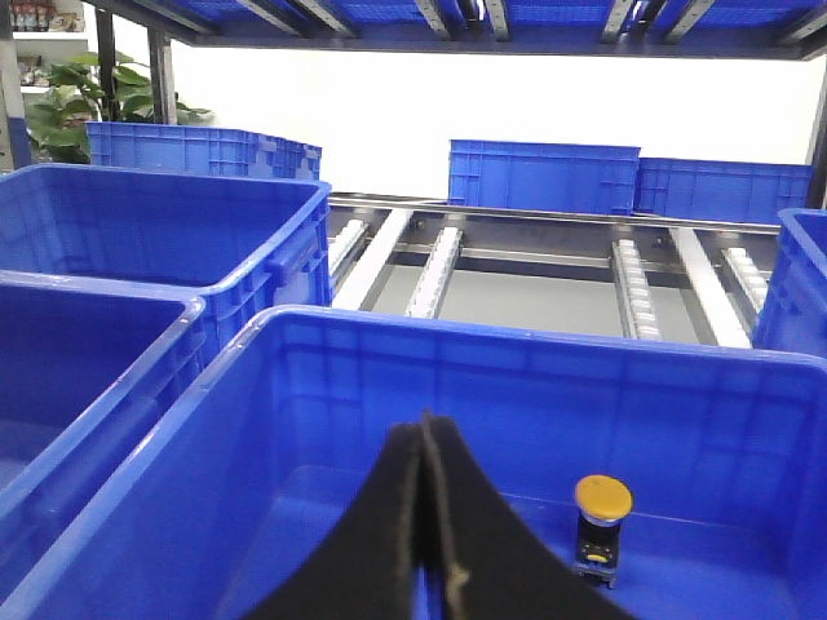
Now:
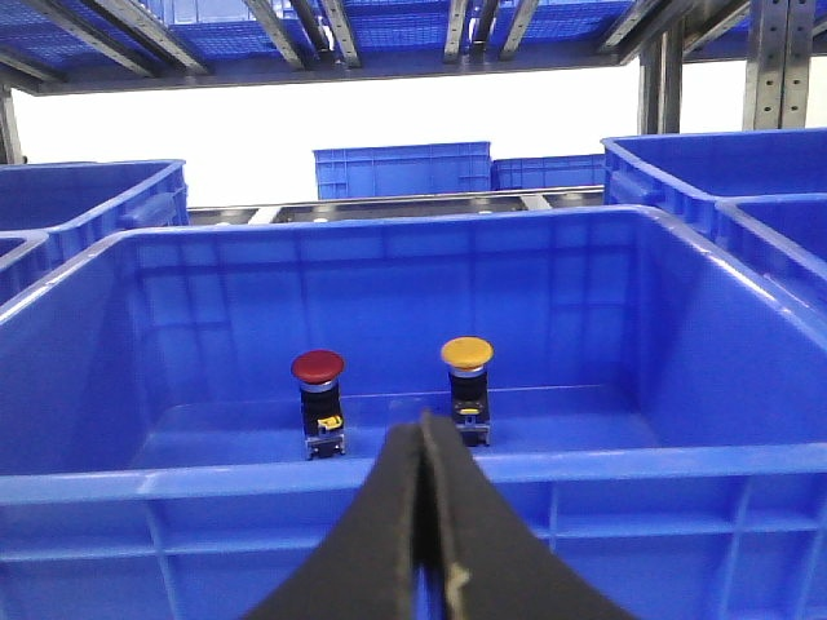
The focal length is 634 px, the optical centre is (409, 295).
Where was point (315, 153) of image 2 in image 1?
[452, 142]
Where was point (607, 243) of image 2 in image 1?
[781, 394]
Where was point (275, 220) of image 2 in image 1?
[407, 226]
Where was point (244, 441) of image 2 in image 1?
hidden
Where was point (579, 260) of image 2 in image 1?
[744, 406]
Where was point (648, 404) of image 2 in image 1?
[795, 576]
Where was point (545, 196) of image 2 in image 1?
[697, 232]
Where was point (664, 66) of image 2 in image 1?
out of view
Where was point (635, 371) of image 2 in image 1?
[786, 531]
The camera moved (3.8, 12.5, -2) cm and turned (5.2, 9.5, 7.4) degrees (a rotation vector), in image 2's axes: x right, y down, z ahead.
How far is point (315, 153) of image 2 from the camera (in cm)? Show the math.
Match in image 1: (452, 142)
Lens distortion: small
Without the rotation = (452, 142) rotated by (-5.2, -9.5, -7.4) degrees = (331, 204)
Shift in y = 204 - 153 = 51 px
Pixels from centre = 204 - 295 = -91 px
Depth = (focal length · move down - pixels from centre · move ahead) / shift = (634 · 12.5 - (-91) · (-2)) / 51 = (7925 - 182) / 51 = 7743 / 51 = 151.8 cm
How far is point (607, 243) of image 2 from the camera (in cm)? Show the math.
Match in image 1: (781, 394)
Lens distortion: small
Without the rotation = (781, 394) rotated by (-5.2, -9.5, -7.4) degrees = (668, 404)
Shift in y = 404 - 243 = 161 px
Pixels from centre = 404 - 295 = 109 px
Depth = (focal length · move down - pixels from centre · move ahead) / shift = (634 · 12.5 - 109 · (-2)) / 161 = (7925 - (-218)) / 161 = 8143 / 161 = 50.6 cm
